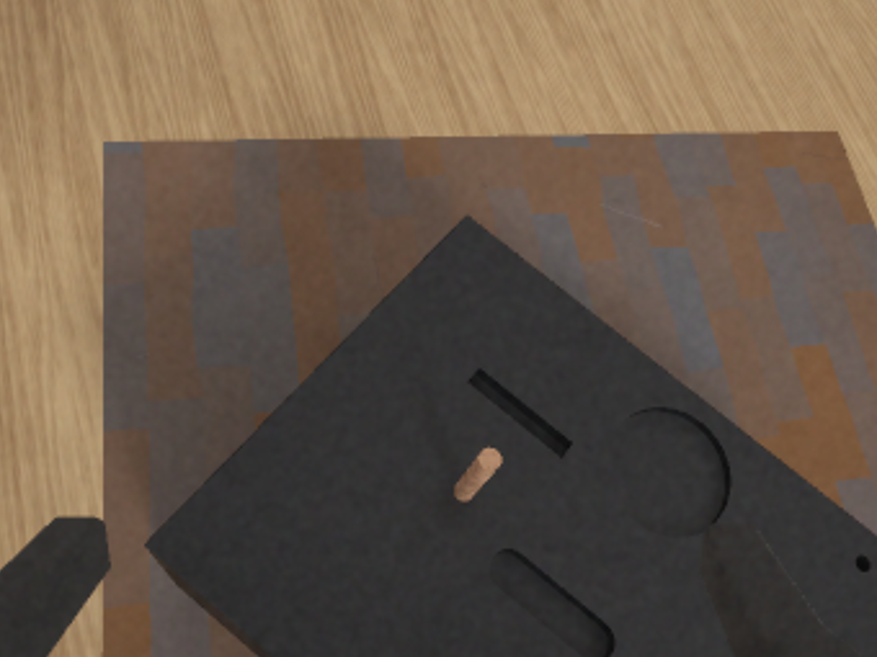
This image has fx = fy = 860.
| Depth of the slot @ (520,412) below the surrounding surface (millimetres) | 5 |
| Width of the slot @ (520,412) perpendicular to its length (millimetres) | 5 |
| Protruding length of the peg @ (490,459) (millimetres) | 29 |
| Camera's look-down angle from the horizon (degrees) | 65 |
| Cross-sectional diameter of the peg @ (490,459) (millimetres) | 5 |
